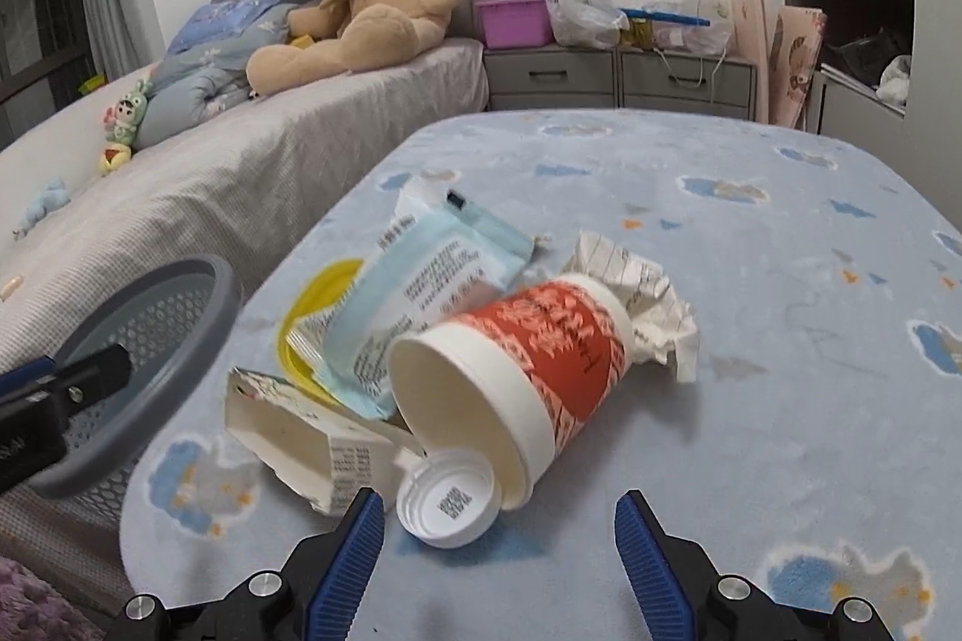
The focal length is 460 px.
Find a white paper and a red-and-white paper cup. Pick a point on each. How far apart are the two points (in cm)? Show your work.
White paper: at (662, 319), depth ≈ 18.3 cm
Red-and-white paper cup: at (509, 378), depth ≈ 13.8 cm
Difference across the image ≈ 7.1 cm
Depth difference = 18.3 - 13.8 = 4.5 cm
Straight-line distance = sqrt(difference across the image^2 + depth difference^2) = sqrt(7.1^2 + 4.5^2) = 8.4 cm
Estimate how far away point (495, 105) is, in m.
1.410
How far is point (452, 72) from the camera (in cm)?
110.9
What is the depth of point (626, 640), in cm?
13.2
